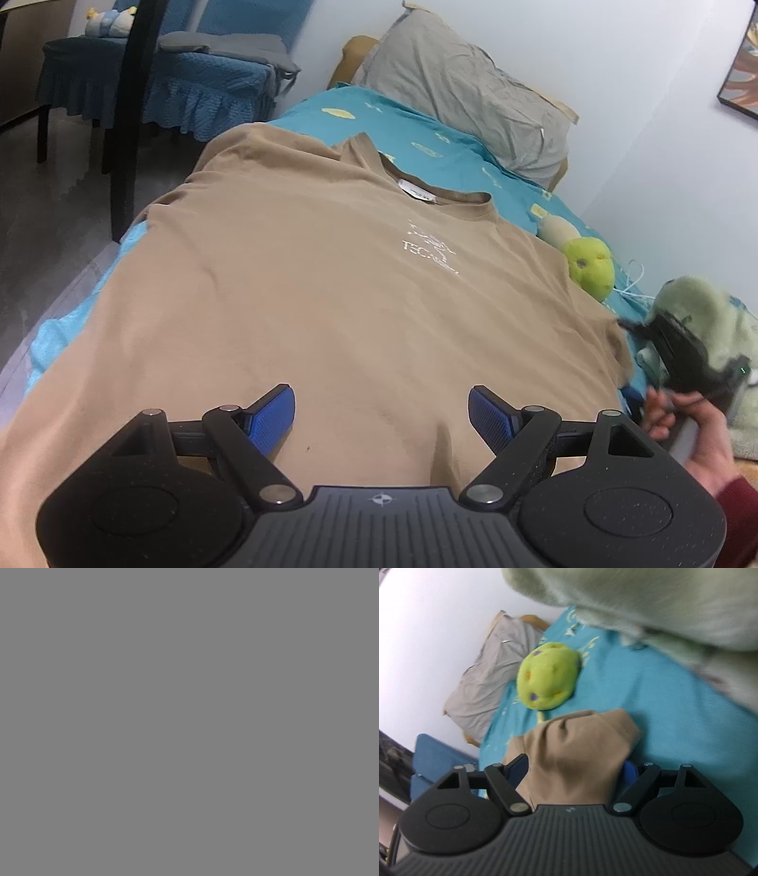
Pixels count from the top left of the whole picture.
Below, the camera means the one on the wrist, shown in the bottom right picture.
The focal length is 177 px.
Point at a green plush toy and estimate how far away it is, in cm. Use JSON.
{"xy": [547, 677], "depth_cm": 28.1}
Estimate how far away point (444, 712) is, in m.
0.828
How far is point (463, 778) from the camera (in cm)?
7.0
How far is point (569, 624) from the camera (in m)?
0.537
